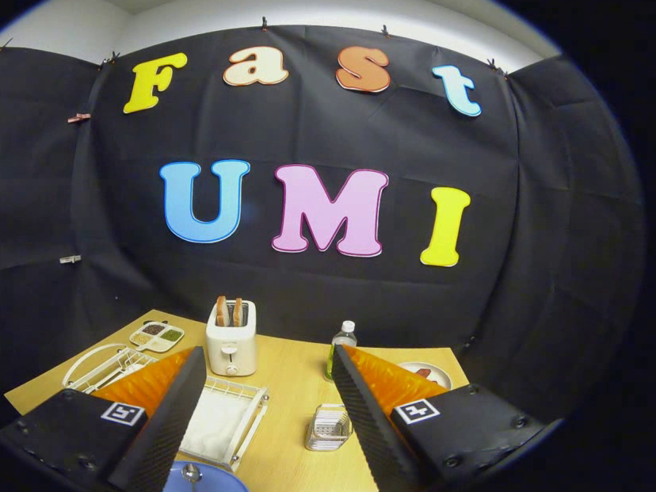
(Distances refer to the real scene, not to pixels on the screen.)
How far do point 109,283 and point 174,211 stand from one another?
504 millimetres

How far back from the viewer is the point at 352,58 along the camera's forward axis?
2.247ft

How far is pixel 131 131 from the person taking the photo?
68.4 cm

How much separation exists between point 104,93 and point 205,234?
0.956m

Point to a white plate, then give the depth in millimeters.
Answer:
(443, 378), 586 millimeters

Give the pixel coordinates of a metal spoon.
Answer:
(192, 477)

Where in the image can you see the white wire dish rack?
[227,418]

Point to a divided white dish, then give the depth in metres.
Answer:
[156, 337], 0.627 metres

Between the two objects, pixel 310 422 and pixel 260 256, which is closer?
pixel 310 422

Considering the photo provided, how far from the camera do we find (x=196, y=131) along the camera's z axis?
709 mm

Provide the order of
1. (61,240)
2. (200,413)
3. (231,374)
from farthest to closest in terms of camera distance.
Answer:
(61,240)
(231,374)
(200,413)

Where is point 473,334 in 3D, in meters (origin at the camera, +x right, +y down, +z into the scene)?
(0.647, 0.421, 0.929)

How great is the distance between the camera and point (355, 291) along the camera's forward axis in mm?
844

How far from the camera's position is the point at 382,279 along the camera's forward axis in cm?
84.1

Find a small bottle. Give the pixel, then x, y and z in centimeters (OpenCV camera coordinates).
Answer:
(348, 336), at (5.5, 24.1, 57.7)

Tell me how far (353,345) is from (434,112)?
34.32 inches

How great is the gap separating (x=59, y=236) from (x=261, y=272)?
33.99 inches

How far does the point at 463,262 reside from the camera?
0.852m

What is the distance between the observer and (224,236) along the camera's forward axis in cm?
78.6

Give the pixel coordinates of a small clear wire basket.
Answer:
(329, 428)

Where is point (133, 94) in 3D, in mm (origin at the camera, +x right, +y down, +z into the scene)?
(-732, -722, 645)

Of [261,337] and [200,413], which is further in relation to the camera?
[261,337]

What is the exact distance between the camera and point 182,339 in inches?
26.39
